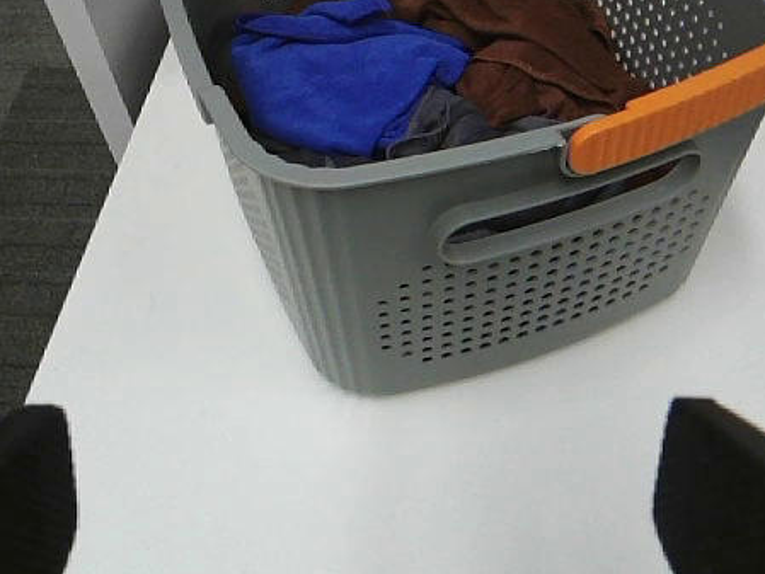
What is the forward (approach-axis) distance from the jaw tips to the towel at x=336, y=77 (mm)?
411

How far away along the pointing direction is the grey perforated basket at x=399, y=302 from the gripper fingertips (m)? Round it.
0.24

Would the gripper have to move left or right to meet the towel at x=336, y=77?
left

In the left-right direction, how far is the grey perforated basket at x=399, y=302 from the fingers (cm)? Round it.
right by 2

